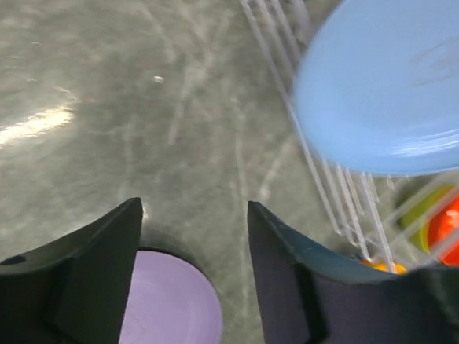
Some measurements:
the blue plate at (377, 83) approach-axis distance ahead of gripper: 10.2 cm
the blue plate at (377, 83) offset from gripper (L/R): Right 12.3 cm
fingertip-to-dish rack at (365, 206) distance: 37.4 cm
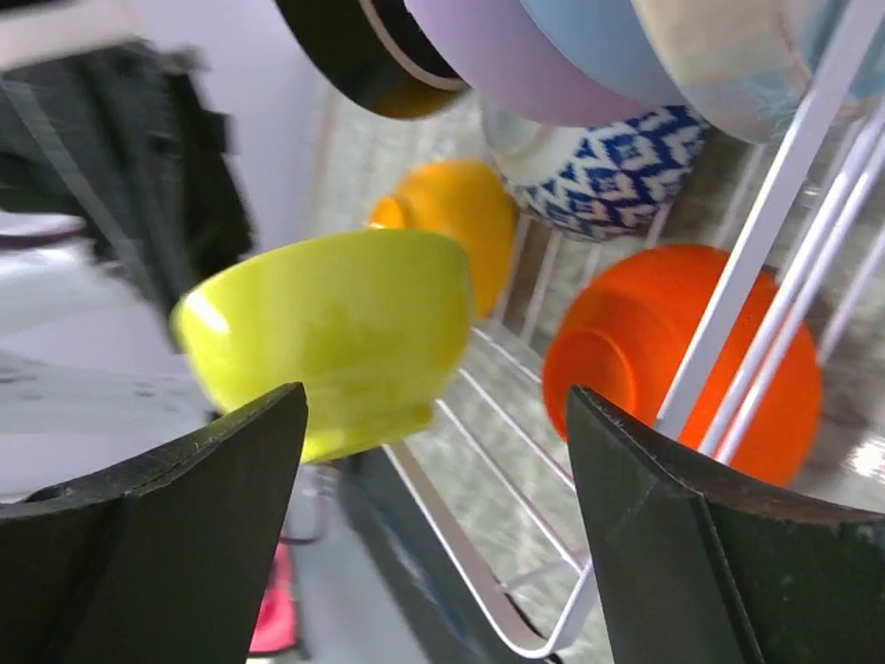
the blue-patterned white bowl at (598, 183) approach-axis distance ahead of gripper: 11.2 cm
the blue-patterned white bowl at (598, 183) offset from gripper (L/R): Right 6.5 cm
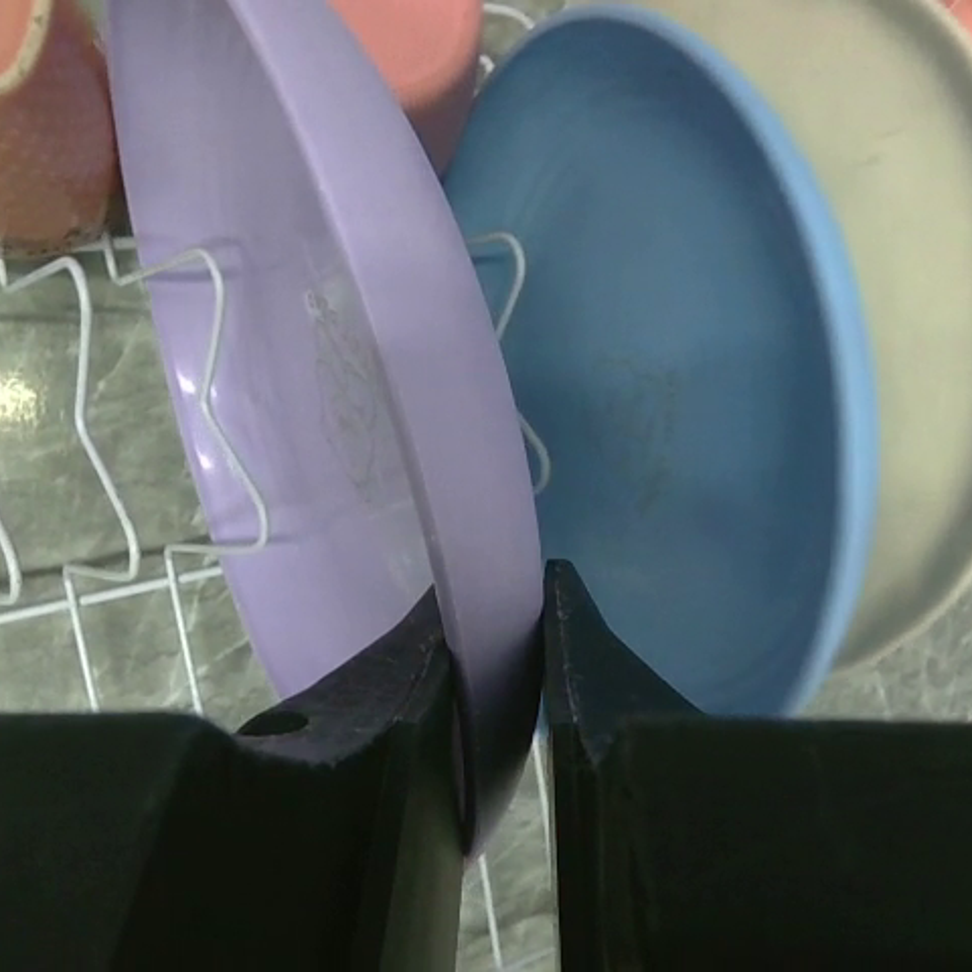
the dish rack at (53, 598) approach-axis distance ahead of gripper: 5.8 cm
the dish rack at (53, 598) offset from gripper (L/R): Left 16.0 cm
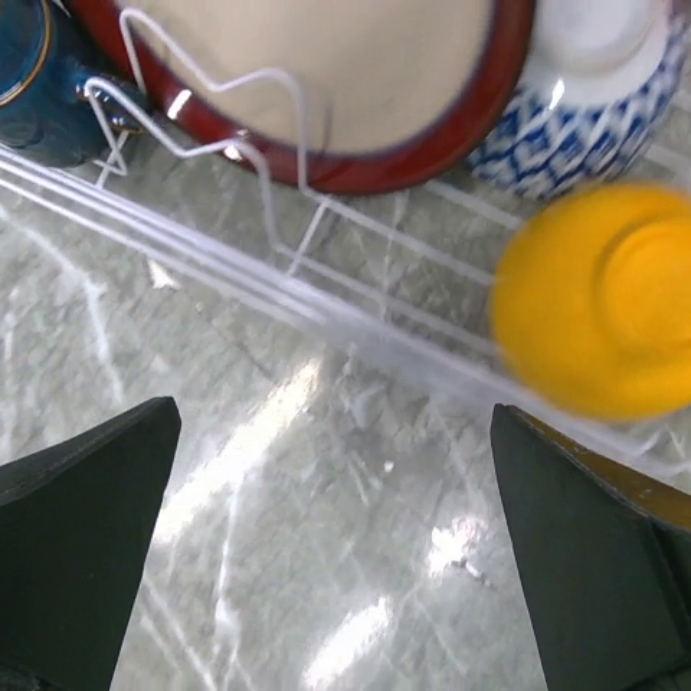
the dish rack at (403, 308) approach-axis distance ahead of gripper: 12.6 cm
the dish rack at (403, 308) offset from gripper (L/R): Right 3.0 cm
